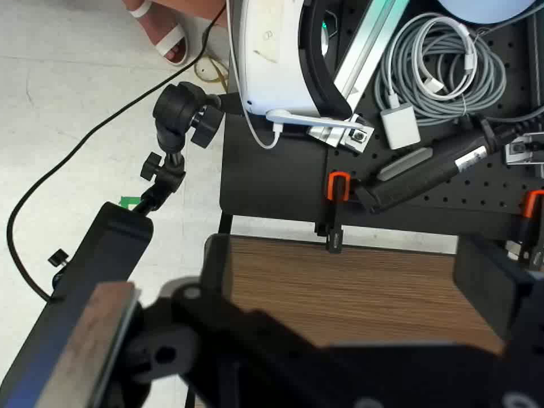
- Am I right that the table at pixel x=338, y=312 is closer to the camera than the white headset at pixel x=278, y=51, or not? (yes/no)
- no
- As seen in the photo, which lies farther from the camera: the surface at x=539, y=338 or the black perforated board at pixel x=443, y=194?
- the black perforated board at pixel x=443, y=194
- Please tell me the depth of the surface at x=360, y=182 as seen from the camera.
- 562mm
- The surface at x=521, y=265 is how far from the white headset at pixel x=278, y=51?
- 442mm
- Between the surface at x=460, y=282 and the surface at x=271, y=335, which is at greater depth?
- the surface at x=460, y=282
- Give me the depth of the surface at x=521, y=265.
- 579mm
- Roughly how far is the black perforated board at pixel x=443, y=194 from the table at pixel x=338, y=312 in the actual scene?
- 229mm
- Determine whether the surface at x=513, y=18 is located at a distance greater than 1000mm from the camera. (yes/no)
- no
